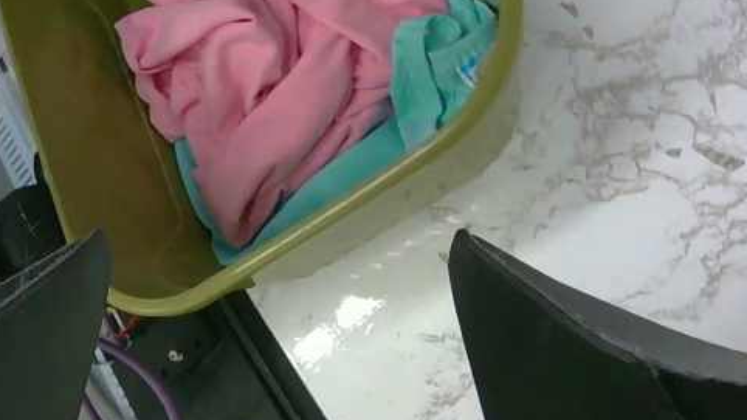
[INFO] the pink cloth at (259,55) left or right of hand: left
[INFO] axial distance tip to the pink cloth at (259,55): 22.1 centimetres
